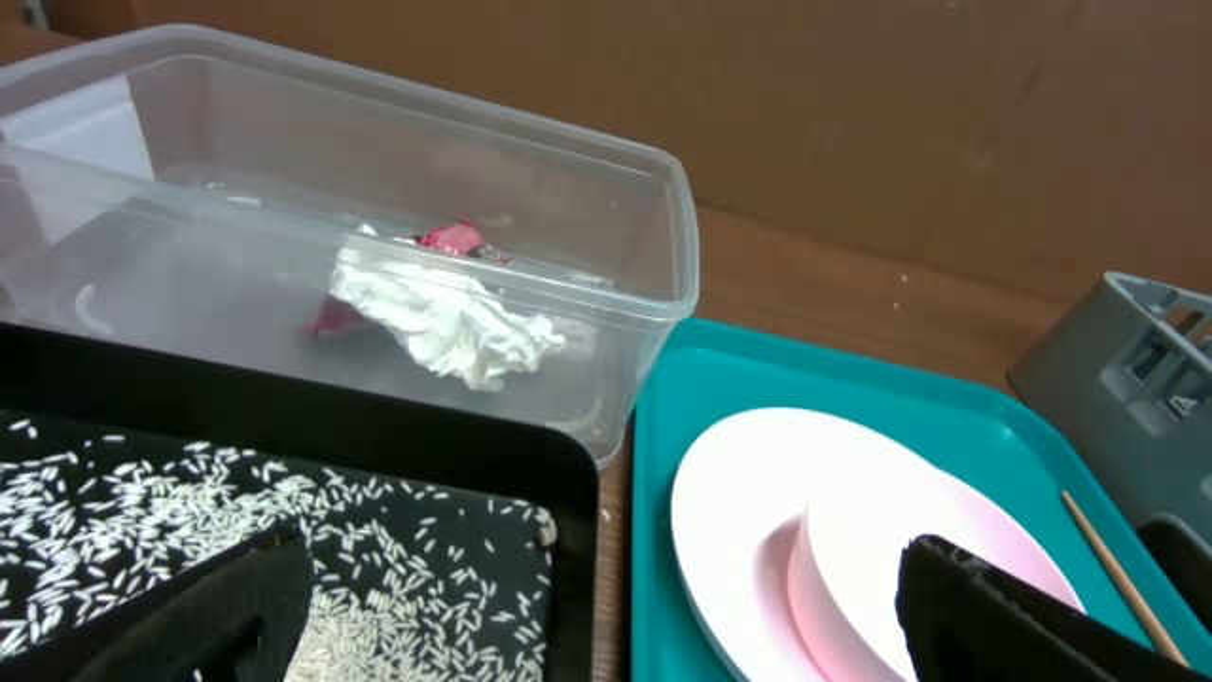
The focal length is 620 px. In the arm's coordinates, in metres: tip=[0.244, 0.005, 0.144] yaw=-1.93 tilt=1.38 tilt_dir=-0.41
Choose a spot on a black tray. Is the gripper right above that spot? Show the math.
Black tray: at (72, 377)
Going straight down, the gripper lands: below the picture
Error right in the picture: about -0.189 m
Error up in the picture: about 0.131 m
Picture right, in the arm's axes = (cos(yaw), sin(yaw)) = (cos(-1.93), sin(-1.93)) = (-0.352, -0.936)
Picture up, in the arm's axes = (-sin(yaw), cos(yaw)) = (0.936, -0.352)
Move = error right * picture right + error up * picture up = -0.189 * (-0.352, -0.936) + 0.131 * (0.936, -0.352) = (0.189, 0.131) m
Goal = tip + move = (0.244, 0.005) + (0.189, 0.131) = (0.433, 0.136) m
Length of the move = sqrt(0.189^2 + 0.131^2) = 0.230 m
Lined up (within 0.02 m)? 0.230 >= 0.02, so no
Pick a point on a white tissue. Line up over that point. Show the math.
White tissue: at (474, 341)
Going straight down, the gripper lands: below the picture
Error right in the picture: about -0.036 m
Error up in the picture: about 0.162 m
Picture right, in the arm's axes = (cos(yaw), sin(yaw)) = (cos(-1.93), sin(-1.93)) = (-0.352, -0.936)
Picture up, in the arm's axes = (-sin(yaw), cos(yaw)) = (0.936, -0.352)
Move = error right * picture right + error up * picture up = -0.036 * (-0.352, -0.936) + 0.162 * (0.936, -0.352) = (0.164, -0.023) m
Goal = tip + move = (0.244, 0.005) + (0.164, -0.023) = (0.408, -0.018) m
Length of the move = sqrt(0.164^2 + (-0.023)^2) = 0.166 m
Lined up already (within 0.02 m)? 0.166 >= 0.02, so no
